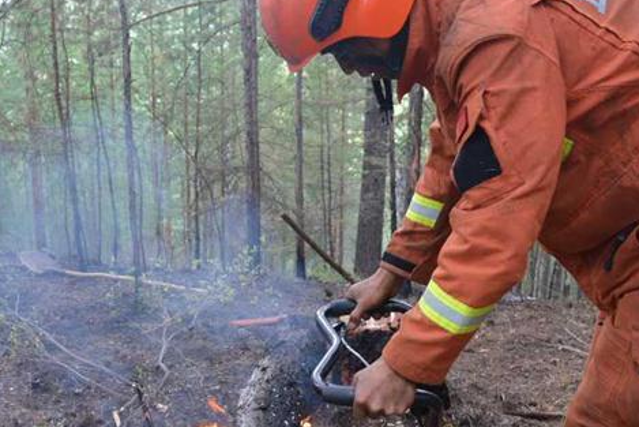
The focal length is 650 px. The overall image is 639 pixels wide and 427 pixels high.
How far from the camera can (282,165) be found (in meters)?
21.9

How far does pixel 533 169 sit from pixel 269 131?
63.7 feet

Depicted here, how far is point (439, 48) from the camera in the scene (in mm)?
2062

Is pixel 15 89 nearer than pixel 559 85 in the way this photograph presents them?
No

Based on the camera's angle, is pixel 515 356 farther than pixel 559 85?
Yes

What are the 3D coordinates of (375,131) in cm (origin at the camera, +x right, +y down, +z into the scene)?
(91, -137, 1179)

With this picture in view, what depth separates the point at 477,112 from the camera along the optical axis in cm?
184

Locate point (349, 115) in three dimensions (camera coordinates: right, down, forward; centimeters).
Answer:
(97, -347, 2474)

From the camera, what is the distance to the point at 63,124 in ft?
37.3

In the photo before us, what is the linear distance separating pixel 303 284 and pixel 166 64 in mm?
13710

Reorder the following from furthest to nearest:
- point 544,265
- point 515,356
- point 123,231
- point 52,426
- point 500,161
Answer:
point 123,231, point 544,265, point 515,356, point 52,426, point 500,161

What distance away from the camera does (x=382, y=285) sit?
260 cm

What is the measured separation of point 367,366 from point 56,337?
4.34 meters

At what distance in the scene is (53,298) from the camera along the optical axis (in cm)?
725

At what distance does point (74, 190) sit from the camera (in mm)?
12811

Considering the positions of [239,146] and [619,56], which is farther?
[239,146]

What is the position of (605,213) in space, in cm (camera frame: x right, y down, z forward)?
(84, 1, 209)

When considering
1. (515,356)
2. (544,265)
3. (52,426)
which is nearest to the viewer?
(52,426)

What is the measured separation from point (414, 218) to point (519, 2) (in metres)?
0.95

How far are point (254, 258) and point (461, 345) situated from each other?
24.4 feet

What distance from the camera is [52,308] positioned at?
666 cm

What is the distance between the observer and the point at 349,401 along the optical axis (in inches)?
74.2

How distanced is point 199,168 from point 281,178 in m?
7.32
